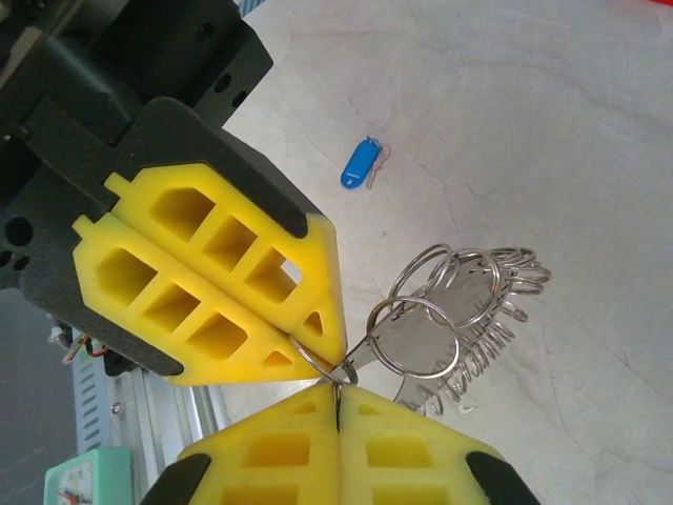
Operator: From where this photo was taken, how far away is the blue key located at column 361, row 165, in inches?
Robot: 13.7
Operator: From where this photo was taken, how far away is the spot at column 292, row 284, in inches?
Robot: 4.0
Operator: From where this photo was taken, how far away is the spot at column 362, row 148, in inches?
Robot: 14.0
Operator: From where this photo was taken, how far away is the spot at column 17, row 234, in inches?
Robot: 3.4
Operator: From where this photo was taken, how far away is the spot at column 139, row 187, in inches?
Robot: 3.2
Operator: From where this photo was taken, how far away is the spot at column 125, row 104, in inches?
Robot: 3.1
